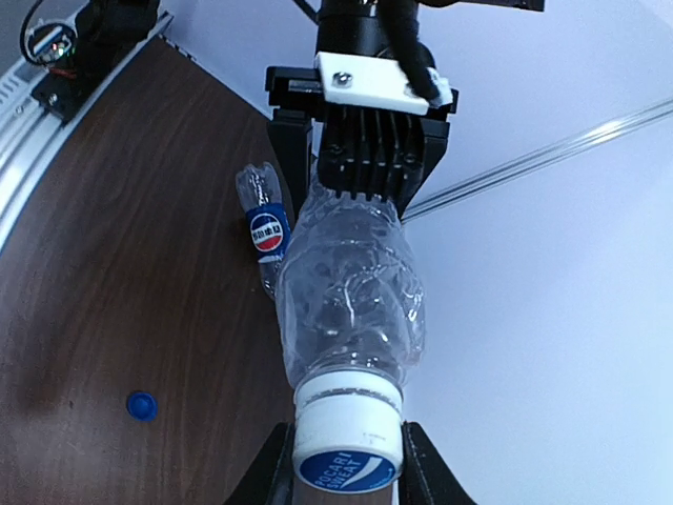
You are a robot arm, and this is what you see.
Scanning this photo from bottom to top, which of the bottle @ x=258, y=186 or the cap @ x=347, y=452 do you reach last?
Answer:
the bottle
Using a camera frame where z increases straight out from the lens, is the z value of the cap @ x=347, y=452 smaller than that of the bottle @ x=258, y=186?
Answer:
yes
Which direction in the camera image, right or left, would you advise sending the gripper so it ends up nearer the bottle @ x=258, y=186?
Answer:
left
